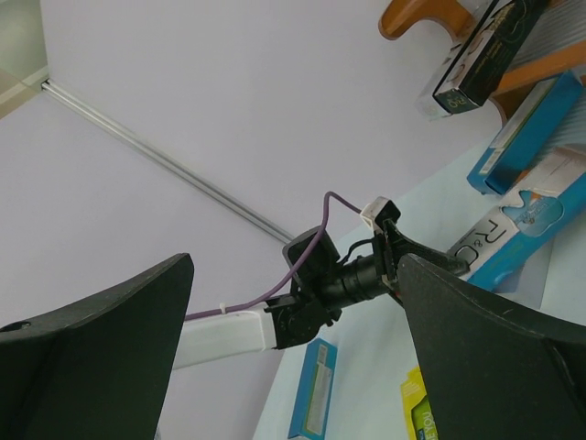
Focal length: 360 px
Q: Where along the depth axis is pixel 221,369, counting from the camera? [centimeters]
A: 90.1 cm
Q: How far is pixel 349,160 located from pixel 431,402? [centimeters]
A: 77.0 cm
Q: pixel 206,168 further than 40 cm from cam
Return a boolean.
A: true
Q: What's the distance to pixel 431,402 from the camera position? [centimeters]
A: 11.5 cm
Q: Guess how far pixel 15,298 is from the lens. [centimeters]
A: 74.9 cm
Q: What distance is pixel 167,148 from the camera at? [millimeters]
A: 1007 mm
